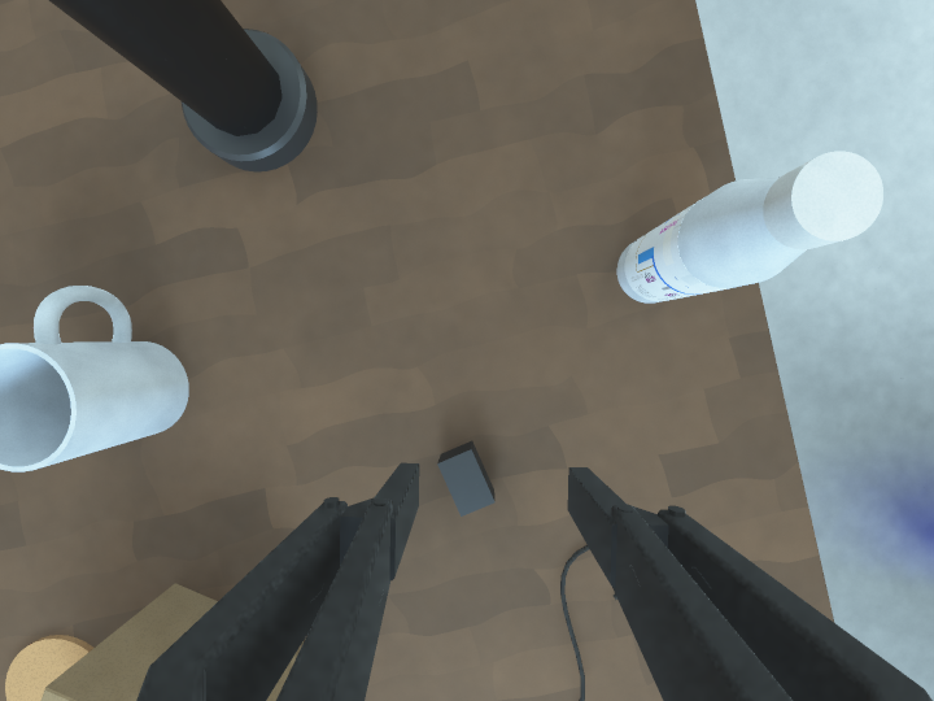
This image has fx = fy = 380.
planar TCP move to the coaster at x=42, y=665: left: 35.0 centimetres and down: 19.5 centimetres
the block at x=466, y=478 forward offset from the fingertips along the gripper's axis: 10.0 centimetres
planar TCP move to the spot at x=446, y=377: left: 2.8 centimetres and up: 3.5 centimetres
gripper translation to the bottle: right: 10.2 centimetres, up: 10.6 centimetres and back: 0.6 centimetres
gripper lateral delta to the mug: left: 23.1 centimetres
